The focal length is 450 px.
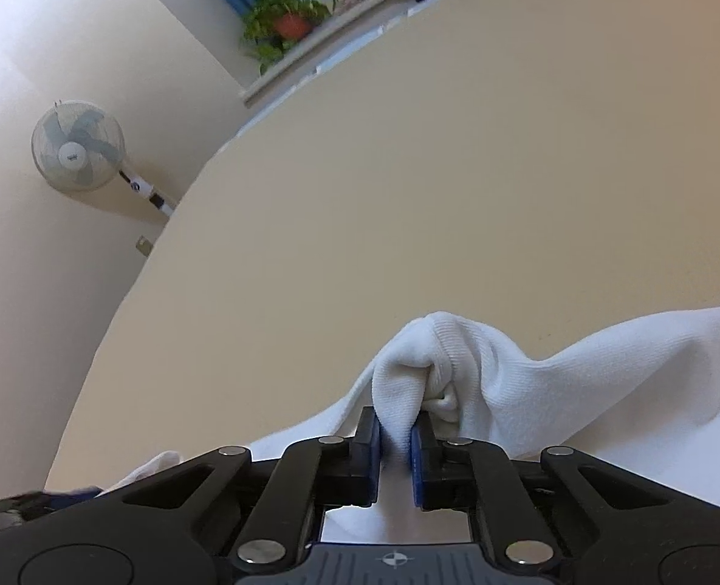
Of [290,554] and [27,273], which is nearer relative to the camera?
[290,554]

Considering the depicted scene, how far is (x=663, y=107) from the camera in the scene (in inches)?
10.13

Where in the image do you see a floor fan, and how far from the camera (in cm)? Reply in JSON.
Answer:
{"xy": [78, 146], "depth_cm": 155.5}

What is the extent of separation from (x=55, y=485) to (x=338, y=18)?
6.154 feet

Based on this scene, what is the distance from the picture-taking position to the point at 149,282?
0.846 m

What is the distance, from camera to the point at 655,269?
0.628 feet

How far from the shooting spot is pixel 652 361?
12.4 cm

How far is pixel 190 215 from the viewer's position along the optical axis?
958 millimetres

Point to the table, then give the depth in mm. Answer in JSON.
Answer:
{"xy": [522, 148], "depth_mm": 331}

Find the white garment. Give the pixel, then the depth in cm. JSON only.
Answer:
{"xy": [644, 392], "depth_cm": 13.0}

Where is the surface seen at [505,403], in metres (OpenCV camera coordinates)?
(0.043, 0.033, 0.128)

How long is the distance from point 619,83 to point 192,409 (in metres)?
0.478

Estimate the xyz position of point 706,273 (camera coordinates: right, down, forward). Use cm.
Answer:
(16.3, -1.1, 17.0)

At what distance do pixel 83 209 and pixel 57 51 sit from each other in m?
0.788

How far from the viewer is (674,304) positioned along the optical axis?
0.173 metres

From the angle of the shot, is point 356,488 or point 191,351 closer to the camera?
point 356,488

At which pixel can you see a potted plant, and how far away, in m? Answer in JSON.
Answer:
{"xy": [285, 21], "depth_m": 1.825}

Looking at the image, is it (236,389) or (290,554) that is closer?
(290,554)

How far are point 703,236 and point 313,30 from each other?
6.805 ft

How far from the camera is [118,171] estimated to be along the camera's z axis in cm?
175.1

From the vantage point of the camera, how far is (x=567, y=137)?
30.4 centimetres
